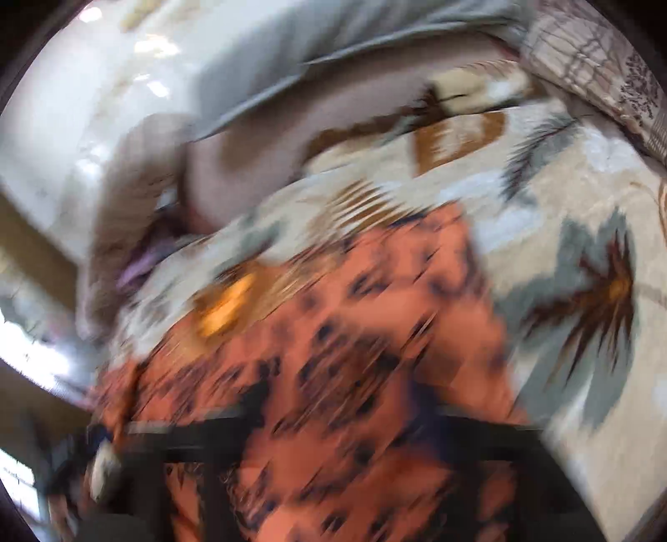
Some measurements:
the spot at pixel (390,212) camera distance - 24 centimeters.
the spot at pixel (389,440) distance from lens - 12 centimeters.
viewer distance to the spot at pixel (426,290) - 15 centimeters.
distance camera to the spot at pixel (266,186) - 40 centimeters.
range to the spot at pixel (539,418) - 9 centimeters.
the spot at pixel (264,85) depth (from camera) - 25 centimeters.
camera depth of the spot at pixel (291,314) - 20 centimeters.
